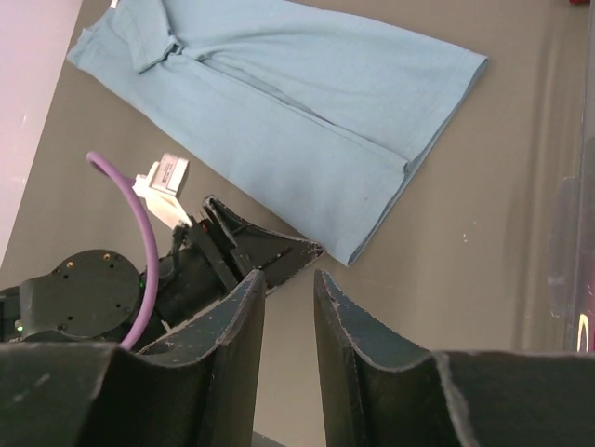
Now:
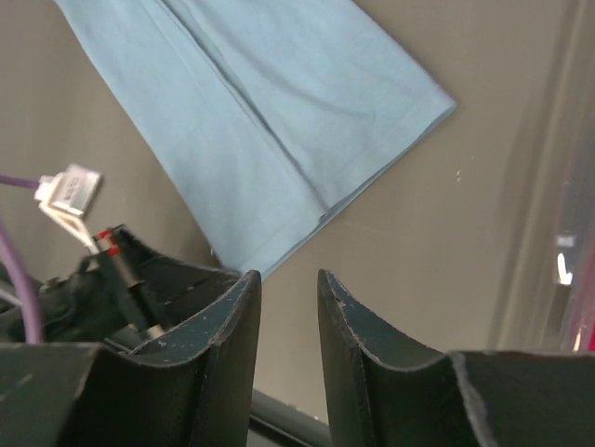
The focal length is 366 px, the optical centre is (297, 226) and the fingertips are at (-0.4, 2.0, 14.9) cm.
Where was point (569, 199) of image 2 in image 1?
[554, 246]
